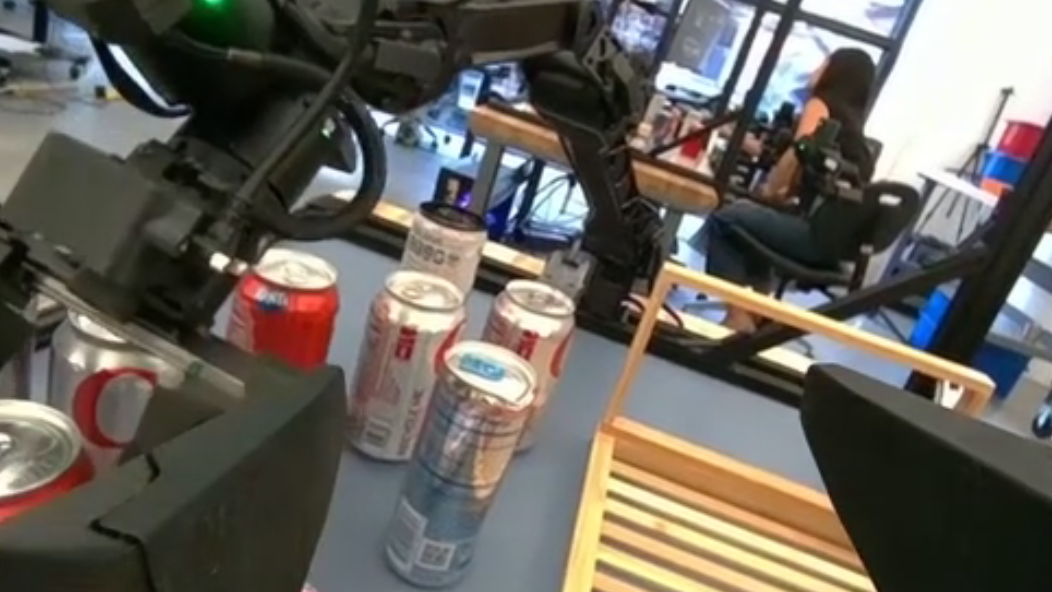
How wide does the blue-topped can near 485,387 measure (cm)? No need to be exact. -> Something like 5 centimetres.
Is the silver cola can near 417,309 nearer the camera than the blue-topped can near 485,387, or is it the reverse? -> The blue-topped can sits closer.
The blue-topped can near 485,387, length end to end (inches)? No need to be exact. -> Approximately 5 inches.
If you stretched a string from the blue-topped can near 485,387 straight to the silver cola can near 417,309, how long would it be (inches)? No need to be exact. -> That's roughly 4 inches.
